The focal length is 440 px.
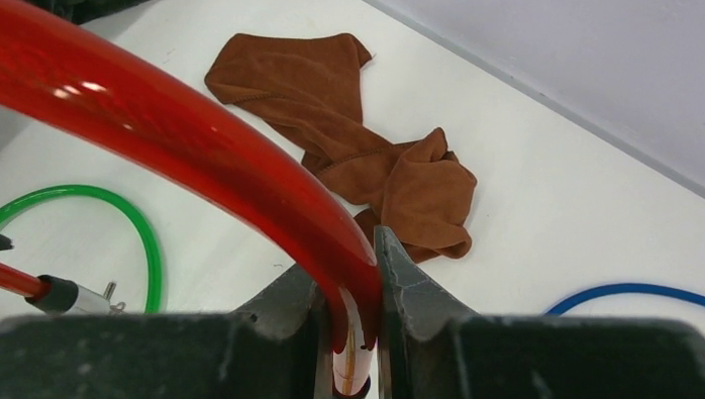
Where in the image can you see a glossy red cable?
(135, 113)

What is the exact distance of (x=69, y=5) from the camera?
0.498m

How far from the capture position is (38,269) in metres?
0.433

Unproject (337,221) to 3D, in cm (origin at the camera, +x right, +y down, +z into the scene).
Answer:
(-0.3, 0.4, 8.5)

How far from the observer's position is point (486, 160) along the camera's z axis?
0.564 metres

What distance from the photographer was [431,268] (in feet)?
1.627

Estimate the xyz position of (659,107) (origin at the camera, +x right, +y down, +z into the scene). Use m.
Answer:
(0.406, -0.122, 0.562)

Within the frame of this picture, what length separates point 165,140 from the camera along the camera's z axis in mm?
63

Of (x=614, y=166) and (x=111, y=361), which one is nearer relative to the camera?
(x=111, y=361)

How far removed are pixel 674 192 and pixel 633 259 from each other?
13.5 centimetres

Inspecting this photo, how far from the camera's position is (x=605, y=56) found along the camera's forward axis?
544 millimetres

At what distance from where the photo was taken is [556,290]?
50.9 centimetres

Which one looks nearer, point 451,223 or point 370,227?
point 451,223

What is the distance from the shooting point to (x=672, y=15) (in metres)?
0.468

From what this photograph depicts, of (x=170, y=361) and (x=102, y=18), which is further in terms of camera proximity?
(x=102, y=18)

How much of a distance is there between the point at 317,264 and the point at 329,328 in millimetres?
19

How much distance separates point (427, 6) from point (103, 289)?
546 mm

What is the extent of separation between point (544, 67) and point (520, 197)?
201 mm
